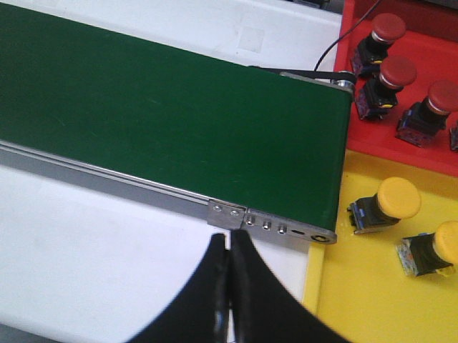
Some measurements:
[request] how much left or right till im lined up with the yellow tray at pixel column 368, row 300
[reply] right: 13.2 cm
[request] How much up-down offset separates the red button at pixel column 388, row 26 from the TCP's approach line in the tool frame?
[reply] up: 7.5 cm
[request] The red button at pixel column 388, row 26, left or right of the fingertips, and how much?
[reply] right: 17.4 cm
[request] Looking down the gripper's axis, how far ahead of the tips is the red button at pixel column 388, row 26?
[reply] 32.6 cm
[request] how far in front of the tool tip is the yellow tray, along the approach
[reply] 17.7 cm
